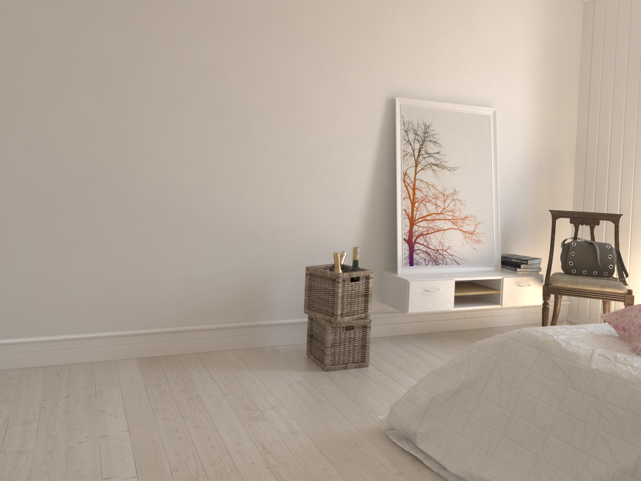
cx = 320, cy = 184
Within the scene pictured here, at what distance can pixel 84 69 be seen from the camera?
2.93 meters

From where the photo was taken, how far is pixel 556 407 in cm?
182

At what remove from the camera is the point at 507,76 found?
4079 mm

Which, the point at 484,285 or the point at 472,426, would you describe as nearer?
the point at 472,426

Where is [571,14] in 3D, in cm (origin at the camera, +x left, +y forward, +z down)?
(-196, 431, -133)

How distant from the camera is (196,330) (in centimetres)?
320

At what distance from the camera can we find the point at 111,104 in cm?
299

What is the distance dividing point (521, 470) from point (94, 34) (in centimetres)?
278

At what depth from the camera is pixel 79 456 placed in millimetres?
2014

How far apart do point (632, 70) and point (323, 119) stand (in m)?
2.29

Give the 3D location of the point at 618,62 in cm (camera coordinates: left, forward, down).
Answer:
(-219, 406, -90)

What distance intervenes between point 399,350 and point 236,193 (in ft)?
4.59

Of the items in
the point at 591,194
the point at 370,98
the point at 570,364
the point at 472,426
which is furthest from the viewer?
the point at 591,194

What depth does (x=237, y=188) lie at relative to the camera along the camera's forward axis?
329cm

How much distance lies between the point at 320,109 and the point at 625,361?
2.24 m

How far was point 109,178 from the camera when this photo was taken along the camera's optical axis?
3.00m

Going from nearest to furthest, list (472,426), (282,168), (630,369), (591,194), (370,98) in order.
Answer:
(630,369), (472,426), (282,168), (370,98), (591,194)

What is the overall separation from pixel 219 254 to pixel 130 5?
148 centimetres

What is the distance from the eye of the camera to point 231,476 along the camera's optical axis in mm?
1925

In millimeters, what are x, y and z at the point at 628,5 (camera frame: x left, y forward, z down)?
(-2233, 4000, -1300)

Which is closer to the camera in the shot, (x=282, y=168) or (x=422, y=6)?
(x=282, y=168)

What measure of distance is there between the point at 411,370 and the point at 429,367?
13cm

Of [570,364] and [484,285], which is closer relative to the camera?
[570,364]
